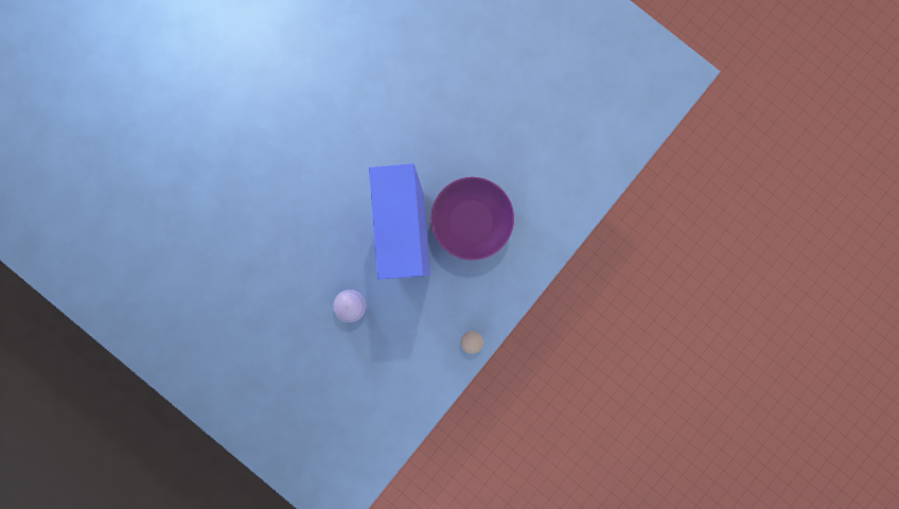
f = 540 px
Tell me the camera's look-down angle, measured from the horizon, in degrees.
88 degrees
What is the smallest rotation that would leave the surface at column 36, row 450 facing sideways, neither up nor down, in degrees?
0 degrees
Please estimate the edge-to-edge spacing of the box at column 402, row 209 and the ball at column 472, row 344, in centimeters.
11.9 centimeters
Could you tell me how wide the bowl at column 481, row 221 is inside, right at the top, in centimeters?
13.8 centimeters
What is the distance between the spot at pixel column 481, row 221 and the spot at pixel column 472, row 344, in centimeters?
21.9 centimeters
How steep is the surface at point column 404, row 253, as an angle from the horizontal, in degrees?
0 degrees
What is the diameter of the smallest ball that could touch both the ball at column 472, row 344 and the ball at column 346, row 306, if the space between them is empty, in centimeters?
17.5 centimeters
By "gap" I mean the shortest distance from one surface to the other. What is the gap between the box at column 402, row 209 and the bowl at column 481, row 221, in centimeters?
1.0 centimeters
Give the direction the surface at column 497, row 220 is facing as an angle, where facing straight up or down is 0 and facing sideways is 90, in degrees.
37 degrees
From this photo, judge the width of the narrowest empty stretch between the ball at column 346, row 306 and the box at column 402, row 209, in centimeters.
6.5 centimeters
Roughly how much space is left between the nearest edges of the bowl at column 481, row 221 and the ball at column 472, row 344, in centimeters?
12.6 centimeters
